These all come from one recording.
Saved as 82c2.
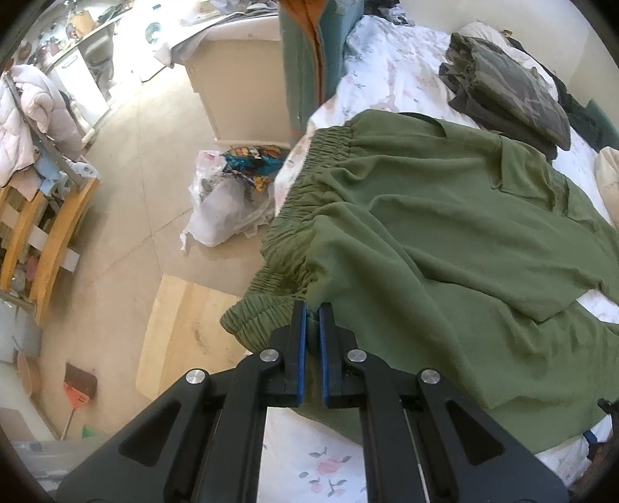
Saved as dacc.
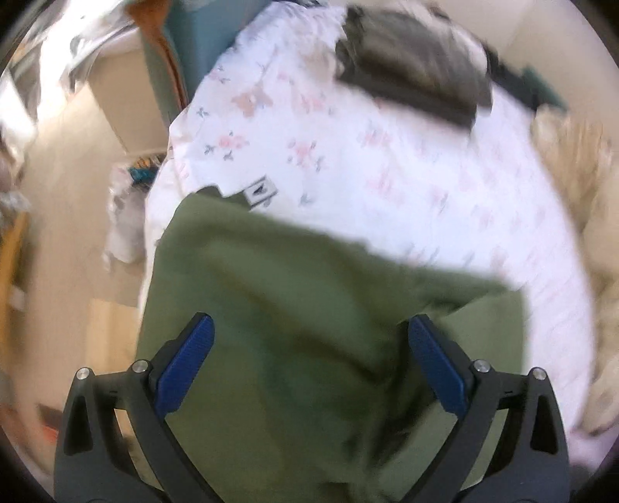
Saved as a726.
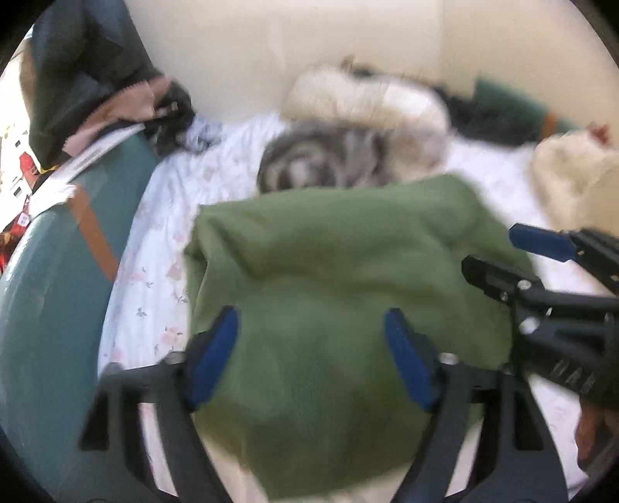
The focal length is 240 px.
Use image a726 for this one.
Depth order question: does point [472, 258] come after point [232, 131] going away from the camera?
no
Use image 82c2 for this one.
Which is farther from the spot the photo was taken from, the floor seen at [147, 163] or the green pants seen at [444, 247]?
the floor
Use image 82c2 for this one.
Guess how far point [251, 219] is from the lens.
approximately 0.702 meters
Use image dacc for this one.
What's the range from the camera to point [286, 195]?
approximately 0.249 meters
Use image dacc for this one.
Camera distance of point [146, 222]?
approximately 0.217 meters
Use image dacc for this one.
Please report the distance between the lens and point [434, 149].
approximately 0.325 meters
